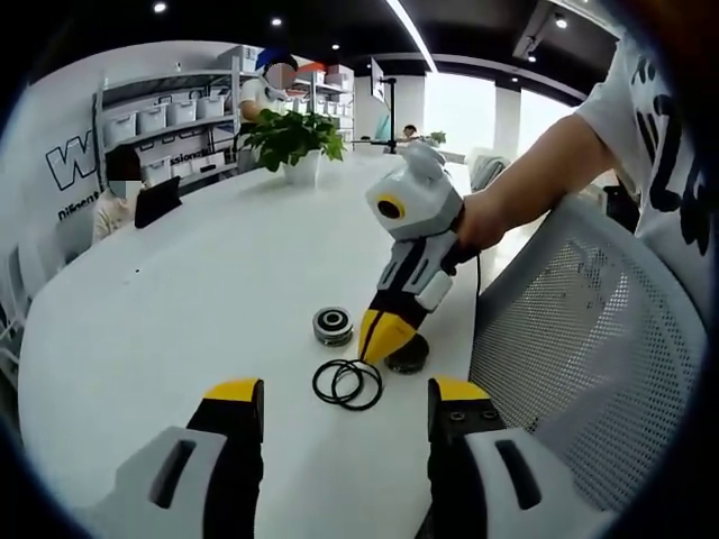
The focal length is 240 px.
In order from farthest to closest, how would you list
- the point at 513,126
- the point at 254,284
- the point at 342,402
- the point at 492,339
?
the point at 513,126 → the point at 254,284 → the point at 492,339 → the point at 342,402

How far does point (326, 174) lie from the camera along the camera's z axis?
0.96 metres

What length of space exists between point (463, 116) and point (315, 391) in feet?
17.50

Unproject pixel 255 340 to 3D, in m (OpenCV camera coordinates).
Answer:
(-0.112, 0.074, 0.239)

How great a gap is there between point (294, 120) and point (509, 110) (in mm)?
5031

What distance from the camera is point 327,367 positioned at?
0.708ft

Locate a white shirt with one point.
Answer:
(663,168)

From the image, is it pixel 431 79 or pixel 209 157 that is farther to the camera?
pixel 431 79

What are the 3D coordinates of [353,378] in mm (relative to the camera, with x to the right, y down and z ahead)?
(-3, 98, 206)

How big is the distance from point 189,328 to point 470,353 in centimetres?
33.7

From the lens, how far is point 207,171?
1830 millimetres

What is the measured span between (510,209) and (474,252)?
6.6 centimetres

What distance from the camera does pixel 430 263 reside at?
0.19 meters

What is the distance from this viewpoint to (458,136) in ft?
12.93

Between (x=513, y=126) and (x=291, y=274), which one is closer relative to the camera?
(x=291, y=274)

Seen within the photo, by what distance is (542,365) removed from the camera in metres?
0.16

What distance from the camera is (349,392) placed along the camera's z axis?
0.19 meters

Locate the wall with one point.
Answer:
(73,168)

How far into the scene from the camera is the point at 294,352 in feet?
0.75
